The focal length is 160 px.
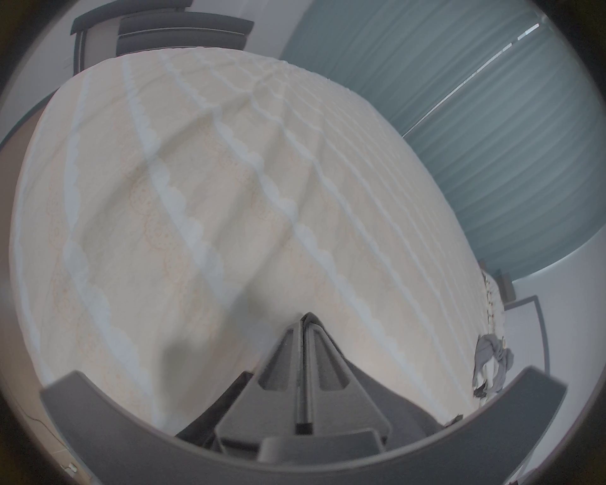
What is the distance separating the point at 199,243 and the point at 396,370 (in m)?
0.22

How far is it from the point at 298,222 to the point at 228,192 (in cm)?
6.3

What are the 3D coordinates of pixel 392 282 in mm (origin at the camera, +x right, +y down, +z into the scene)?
(108, 48, 179)

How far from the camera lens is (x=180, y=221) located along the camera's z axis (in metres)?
0.09

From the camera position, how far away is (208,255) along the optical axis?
95 millimetres

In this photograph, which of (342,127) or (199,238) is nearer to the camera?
(199,238)

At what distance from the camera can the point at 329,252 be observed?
0.15m

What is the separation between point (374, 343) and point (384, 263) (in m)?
0.09

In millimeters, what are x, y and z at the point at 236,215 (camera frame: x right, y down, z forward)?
(-48, -20, 115)

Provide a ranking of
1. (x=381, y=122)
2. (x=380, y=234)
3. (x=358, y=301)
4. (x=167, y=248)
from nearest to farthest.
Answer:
1. (x=167, y=248)
2. (x=358, y=301)
3. (x=380, y=234)
4. (x=381, y=122)

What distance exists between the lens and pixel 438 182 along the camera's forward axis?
1094 mm

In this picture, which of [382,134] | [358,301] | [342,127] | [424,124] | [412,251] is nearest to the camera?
[358,301]

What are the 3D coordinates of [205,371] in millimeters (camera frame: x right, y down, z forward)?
(-55, 72, 69)

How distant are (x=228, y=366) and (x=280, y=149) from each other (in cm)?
19.7

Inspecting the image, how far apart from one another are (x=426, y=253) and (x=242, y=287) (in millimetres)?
325

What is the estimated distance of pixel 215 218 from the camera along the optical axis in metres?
0.11

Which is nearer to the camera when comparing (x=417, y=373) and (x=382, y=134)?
(x=417, y=373)

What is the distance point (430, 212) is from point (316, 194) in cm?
43.4

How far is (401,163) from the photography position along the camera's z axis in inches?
17.38

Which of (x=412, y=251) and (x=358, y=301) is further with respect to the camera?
(x=412, y=251)

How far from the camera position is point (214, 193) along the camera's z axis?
112 millimetres

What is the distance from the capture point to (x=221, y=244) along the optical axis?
0.10 m

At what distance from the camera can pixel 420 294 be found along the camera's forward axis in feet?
0.68
